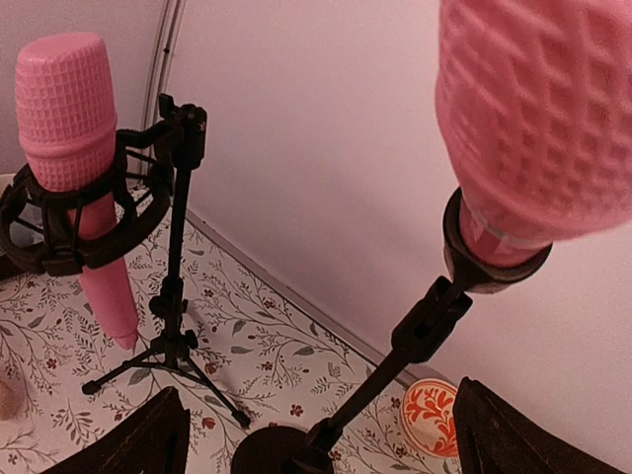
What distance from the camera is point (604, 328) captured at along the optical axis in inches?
12.23

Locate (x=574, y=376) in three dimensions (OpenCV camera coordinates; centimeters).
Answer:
(36.2, 19.9, 34.9)

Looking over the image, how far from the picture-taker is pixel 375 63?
0.369 meters

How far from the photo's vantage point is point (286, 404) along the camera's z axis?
0.376m

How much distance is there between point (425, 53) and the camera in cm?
33.6

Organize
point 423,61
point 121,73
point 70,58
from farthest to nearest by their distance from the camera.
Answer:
point 121,73, point 423,61, point 70,58

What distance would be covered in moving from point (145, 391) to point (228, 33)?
20.61 inches

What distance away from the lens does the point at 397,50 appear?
0.350 metres

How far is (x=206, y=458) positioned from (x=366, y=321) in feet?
1.013

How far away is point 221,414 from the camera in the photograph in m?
0.337

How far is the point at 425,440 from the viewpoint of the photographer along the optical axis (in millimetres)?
366

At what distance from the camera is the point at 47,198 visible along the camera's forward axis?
10.8cm

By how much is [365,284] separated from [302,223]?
131 millimetres

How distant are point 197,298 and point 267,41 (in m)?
0.388

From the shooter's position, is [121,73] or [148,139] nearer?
[148,139]

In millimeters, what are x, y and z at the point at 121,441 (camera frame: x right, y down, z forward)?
(-46, 49, 60)

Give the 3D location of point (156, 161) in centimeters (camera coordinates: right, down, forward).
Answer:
(-8.1, -3.7, 15.4)

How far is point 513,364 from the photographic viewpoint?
1.302 feet

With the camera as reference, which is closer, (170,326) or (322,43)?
(170,326)

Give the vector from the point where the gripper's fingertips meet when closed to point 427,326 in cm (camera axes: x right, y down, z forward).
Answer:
(4.9, -1.0, 5.3)

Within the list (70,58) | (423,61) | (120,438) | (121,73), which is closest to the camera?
(120,438)

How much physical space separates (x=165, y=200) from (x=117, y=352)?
0.311m

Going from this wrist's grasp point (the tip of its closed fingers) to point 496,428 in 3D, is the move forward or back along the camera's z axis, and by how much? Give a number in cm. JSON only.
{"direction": "back", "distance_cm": 2.5}

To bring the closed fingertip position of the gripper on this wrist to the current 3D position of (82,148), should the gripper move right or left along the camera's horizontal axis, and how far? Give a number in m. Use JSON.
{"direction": "left", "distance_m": 0.092}

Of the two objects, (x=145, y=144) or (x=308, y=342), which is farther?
(x=308, y=342)

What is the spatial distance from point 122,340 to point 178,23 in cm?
56.2

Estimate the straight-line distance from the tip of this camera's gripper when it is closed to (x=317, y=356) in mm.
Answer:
378
